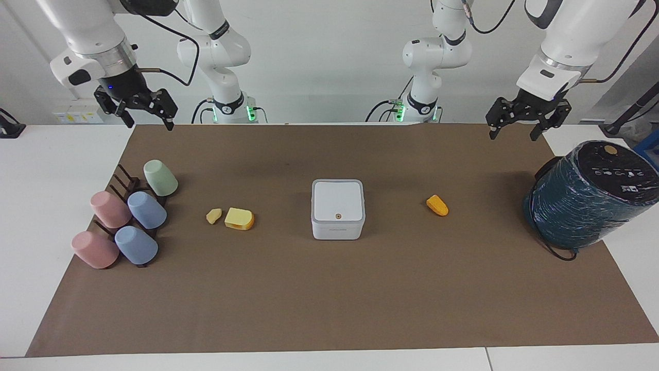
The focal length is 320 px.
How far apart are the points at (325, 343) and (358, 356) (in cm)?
8.5
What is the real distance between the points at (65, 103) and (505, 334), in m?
2.386
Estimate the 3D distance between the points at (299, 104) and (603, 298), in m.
1.646
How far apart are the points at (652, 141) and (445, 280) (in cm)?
229.8
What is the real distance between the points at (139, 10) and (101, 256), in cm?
63.8
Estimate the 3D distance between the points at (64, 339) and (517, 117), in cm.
117.0
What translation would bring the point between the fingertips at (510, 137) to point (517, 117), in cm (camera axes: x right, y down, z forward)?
-2.7, -2.9, -7.1
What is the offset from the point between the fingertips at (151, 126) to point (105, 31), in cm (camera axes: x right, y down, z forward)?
4.3, -11.5, -20.9
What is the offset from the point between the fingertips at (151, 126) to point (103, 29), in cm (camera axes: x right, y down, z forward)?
4.2, -11.6, -21.3
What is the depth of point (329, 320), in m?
0.821
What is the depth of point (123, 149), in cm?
114.3
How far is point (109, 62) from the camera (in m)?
0.538
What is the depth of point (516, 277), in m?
0.900
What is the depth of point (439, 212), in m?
1.000
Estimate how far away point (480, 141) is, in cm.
120.3
